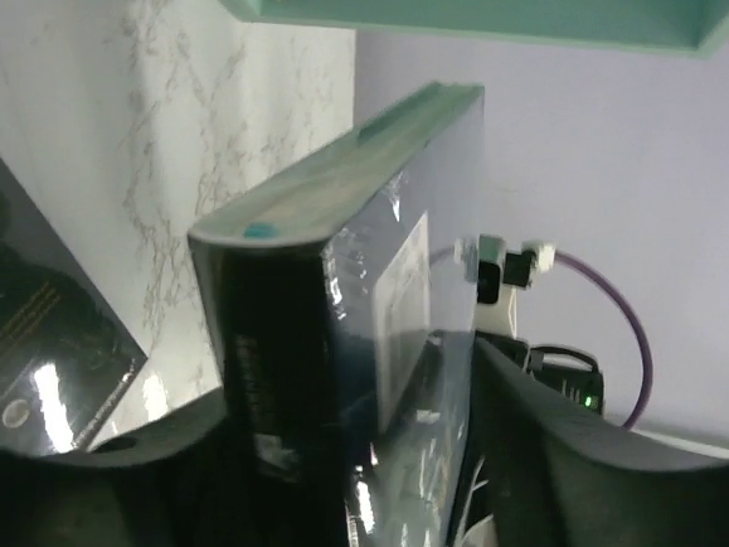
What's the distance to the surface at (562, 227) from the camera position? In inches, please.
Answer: 29.6
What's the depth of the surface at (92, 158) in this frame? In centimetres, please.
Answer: 28.8
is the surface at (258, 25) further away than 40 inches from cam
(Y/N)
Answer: N.
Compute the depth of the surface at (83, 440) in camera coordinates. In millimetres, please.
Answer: 294
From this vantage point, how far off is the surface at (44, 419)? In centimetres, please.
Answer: 26.4
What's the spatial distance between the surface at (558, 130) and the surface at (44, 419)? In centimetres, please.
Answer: 67.2
